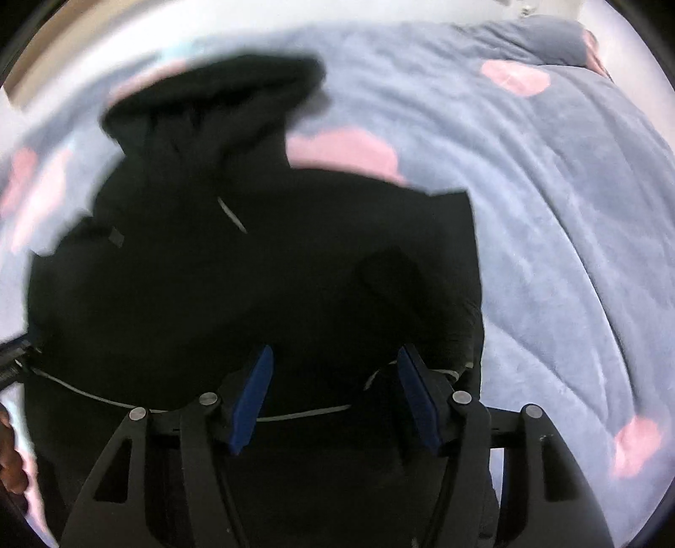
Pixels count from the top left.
- Estimate depth: the bunched cuff at (455, 345). Give it in cm. A rough figure will do.
- 13 cm
- Distance of the surface at (384, 165) from camera < 30 cm? Write 1 for yes and 0 for no.
- 1
- What is the depth value of the surface at (214, 264) in cm? A rough figure will do.
- 15 cm
- How far apart, point to point, are the bunched cuff at (455, 345) and the surface at (214, 264) in cm? A rough figure will do.
- 15 cm
- How far into the scene is the surface at (327, 463), counting from the camera in cm? A rough figure will do.
- 11 cm
- Depth check: is the surface at (309, 254) in front of the surface at (266, 448) from the camera's point of view? Write 1 for yes and 0 for no.
- 0
- What's the front-to-back distance from the surface at (243, 394) to the surface at (535, 244), relative to the camera in cm? A rough figure will do.
- 11 cm
- How far is the surface at (384, 165) from the surface at (266, 448) in cm? A rough figure will do.
- 22 cm
